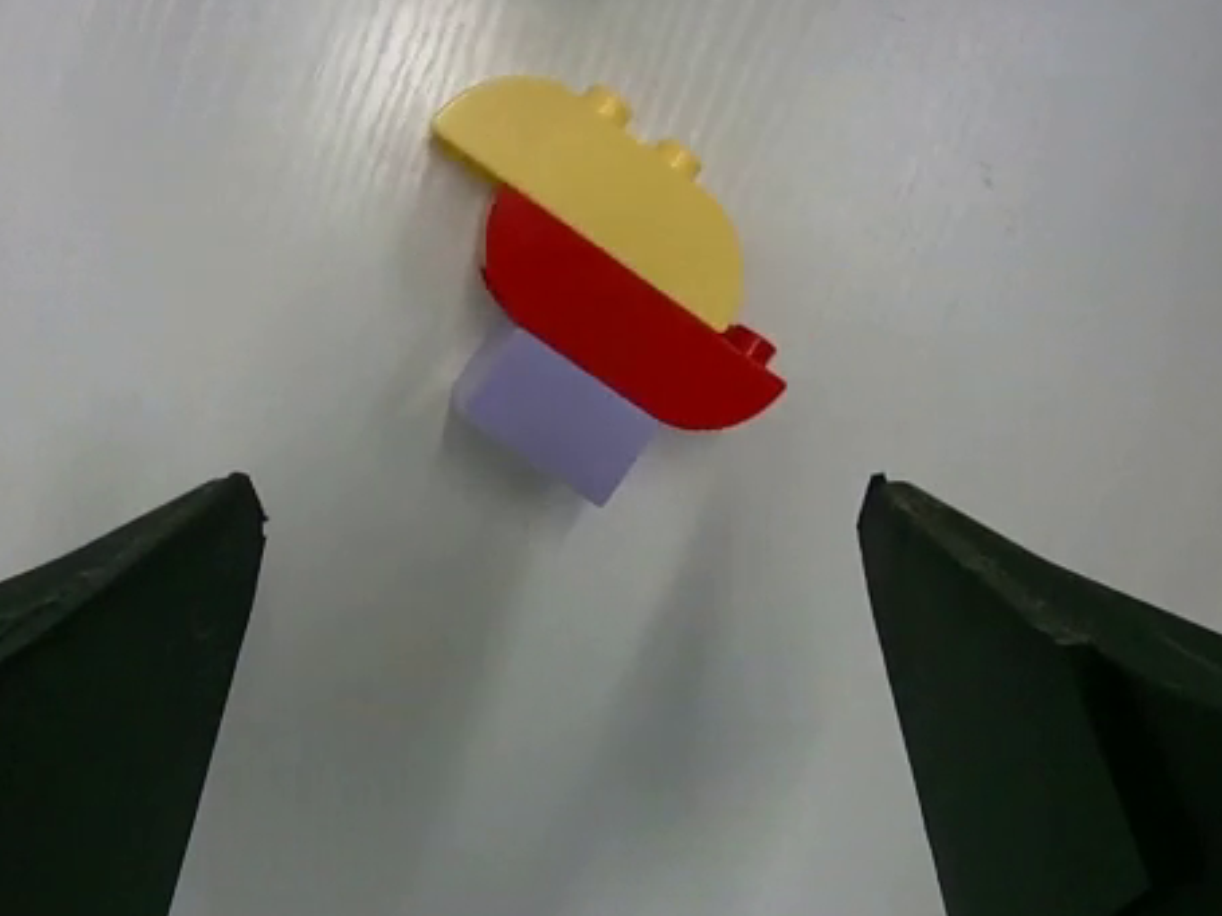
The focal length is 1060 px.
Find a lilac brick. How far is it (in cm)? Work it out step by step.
Location: (578, 431)
Opposite edges: (523, 455), (582, 369)
Apparent size = sqrt((582 - 523)^2 + (455 - 369)^2) = 104 px
Physical size: about 1.9 cm
Distance from the camera = focal length * physical size / apparent size = 1060 * 1.9 / 104 = 19.4 cm
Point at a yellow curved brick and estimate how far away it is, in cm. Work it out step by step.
Location: (559, 146)
Opposite edges: (479, 86), (739, 263)
Apparent size = sqrt((739 - 479)^2 + (263 - 86)^2) = 315 px
Physical size: about 5.5 cm
Distance from the camera = focal length * physical size / apparent size = 1060 * 5.5 / 315 = 18.5 cm
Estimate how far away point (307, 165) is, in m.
0.204
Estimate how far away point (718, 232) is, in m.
0.190
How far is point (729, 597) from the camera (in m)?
0.230
